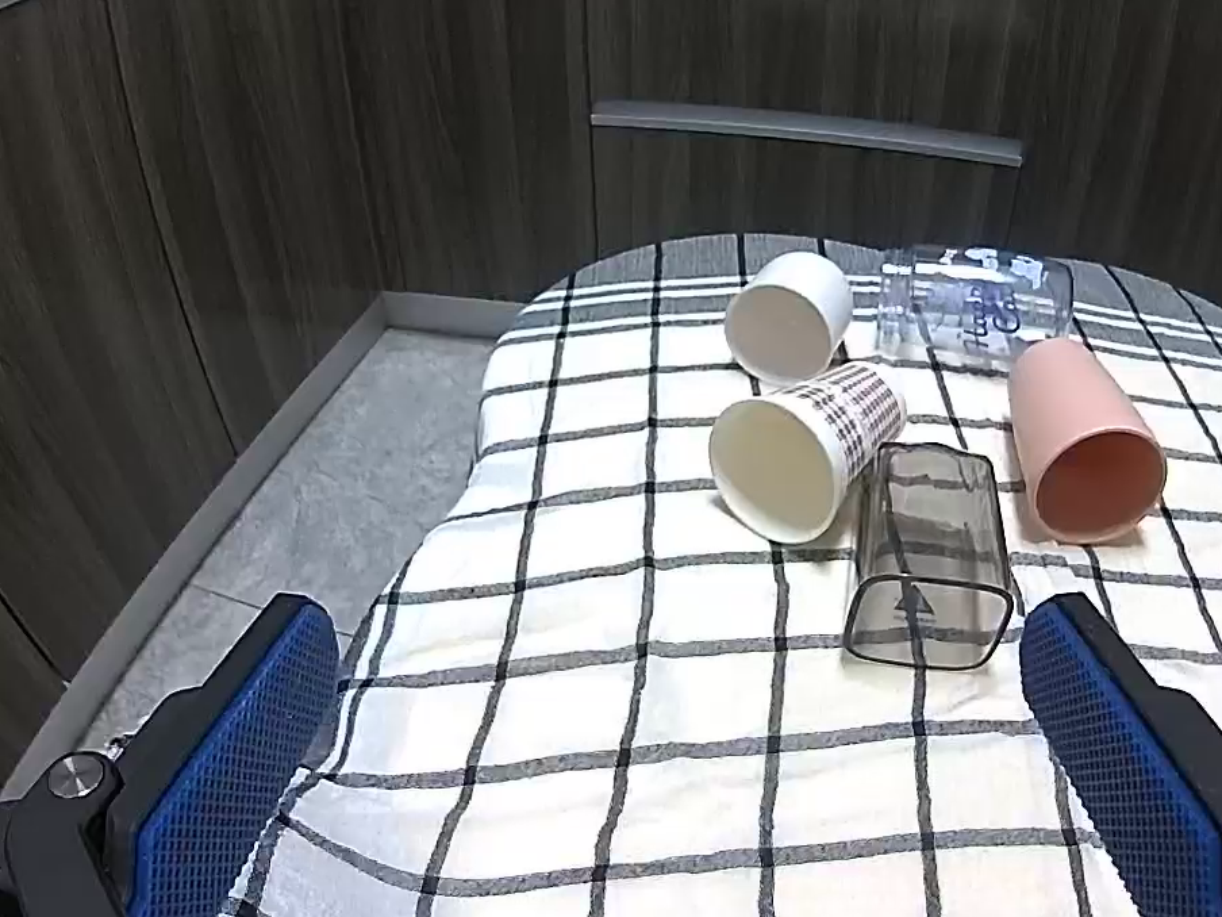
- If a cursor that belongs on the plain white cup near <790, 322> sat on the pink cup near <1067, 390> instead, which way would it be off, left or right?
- Right
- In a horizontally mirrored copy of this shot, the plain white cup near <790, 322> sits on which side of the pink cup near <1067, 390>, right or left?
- Right
